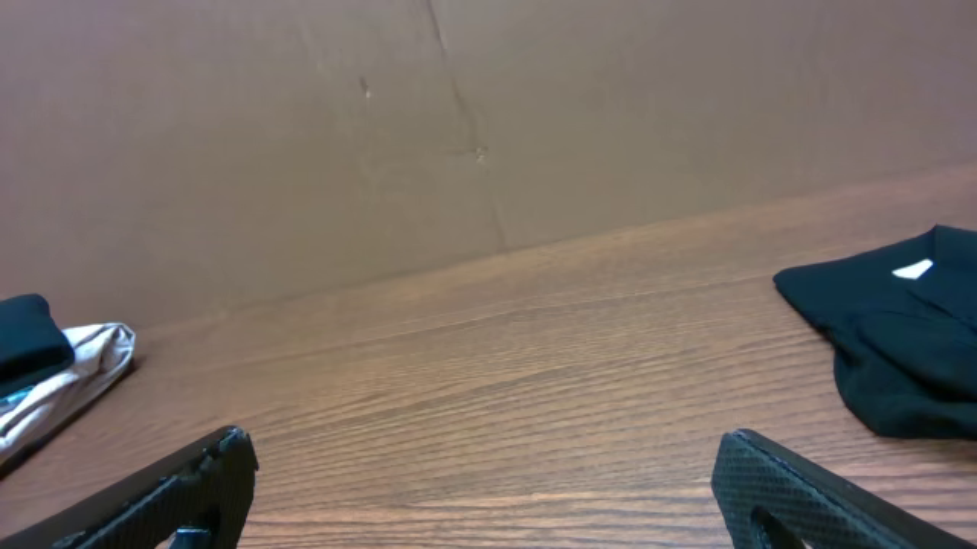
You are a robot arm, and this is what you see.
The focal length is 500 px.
The forward offset of the black garment near (896, 322) from the gripper's fingertips along the gripper's pointing direction is 0.209 m.
With respect to the fingers, the black garment near (896, 322) is located on the right.
